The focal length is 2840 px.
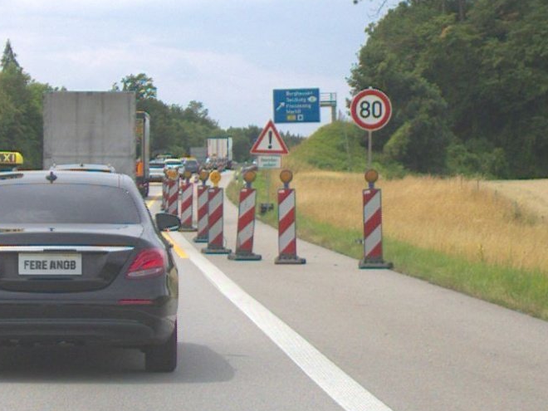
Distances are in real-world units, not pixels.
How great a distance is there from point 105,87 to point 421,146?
27142 millimetres

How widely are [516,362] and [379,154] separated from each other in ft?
99.9

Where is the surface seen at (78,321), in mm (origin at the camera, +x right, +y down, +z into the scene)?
(-1282, 758, 18640)

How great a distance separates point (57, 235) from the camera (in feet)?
62.0

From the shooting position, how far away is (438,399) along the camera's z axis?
714 inches

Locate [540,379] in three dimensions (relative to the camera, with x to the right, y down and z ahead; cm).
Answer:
(182, 119, 1963)

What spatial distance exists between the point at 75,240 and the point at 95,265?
242 millimetres

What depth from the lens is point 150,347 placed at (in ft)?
62.7

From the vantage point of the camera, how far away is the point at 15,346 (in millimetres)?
19074

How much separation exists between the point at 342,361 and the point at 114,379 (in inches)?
97.2

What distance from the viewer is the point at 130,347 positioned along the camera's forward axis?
1913 cm

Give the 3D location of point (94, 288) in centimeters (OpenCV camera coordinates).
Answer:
(-120, 55, 1890)

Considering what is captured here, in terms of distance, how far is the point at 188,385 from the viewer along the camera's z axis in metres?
19.1

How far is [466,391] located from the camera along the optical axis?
1883cm

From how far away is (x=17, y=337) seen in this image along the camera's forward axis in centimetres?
1887

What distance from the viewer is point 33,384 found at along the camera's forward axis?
19.1 metres
